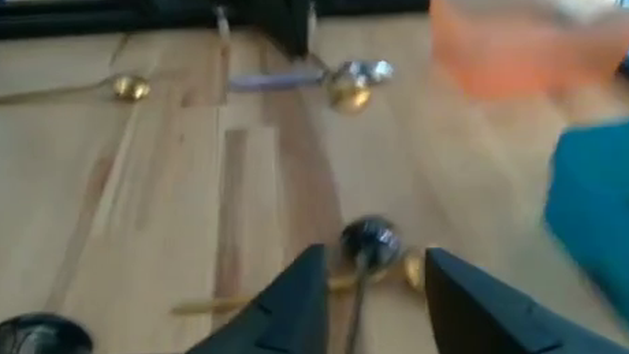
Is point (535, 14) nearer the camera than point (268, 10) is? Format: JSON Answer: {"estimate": false}
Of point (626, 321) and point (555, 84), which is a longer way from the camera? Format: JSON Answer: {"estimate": "point (555, 84)"}
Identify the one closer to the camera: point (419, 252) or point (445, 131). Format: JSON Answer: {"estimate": "point (419, 252)"}
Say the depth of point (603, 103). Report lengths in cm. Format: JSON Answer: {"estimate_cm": 40.7}
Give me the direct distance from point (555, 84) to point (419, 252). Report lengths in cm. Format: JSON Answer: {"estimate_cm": 27.3}
